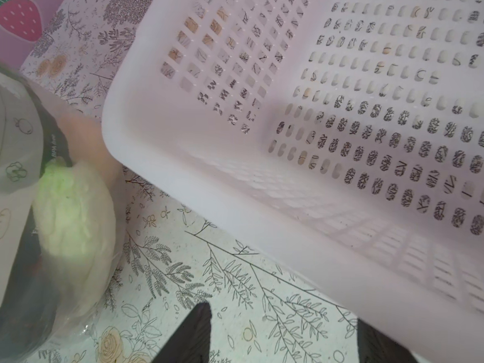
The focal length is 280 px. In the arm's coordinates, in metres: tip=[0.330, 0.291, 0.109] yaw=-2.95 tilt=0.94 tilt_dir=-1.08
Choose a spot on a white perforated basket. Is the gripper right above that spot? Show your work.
White perforated basket: pixel (406, 95)
Spot straight below the gripper: (338, 306)
Offset right in the image ≈ 0.061 m
Offset up in the image ≈ 0.126 m
Image right, in the arm's axes = (cos(yaw), sin(yaw)) = (cos(-2.95), sin(-2.95)) = (-0.982, -0.190)
Image up, in the arm's axes = (-sin(yaw), cos(yaw)) = (0.190, -0.982)
Move = offset right · image right + offset up · image up = 0.061 · (-0.982, -0.190) + 0.126 · (0.190, -0.982) = (-0.036, -0.135) m
New position = tip + move = (0.330, 0.291) + (-0.036, -0.135) = (0.294, 0.156) m
Distance to move = √((-0.036)² + (-0.135)²) = 0.140 m
Lined up (within 0.02 m)? 0.140 ≥ 0.02, so no
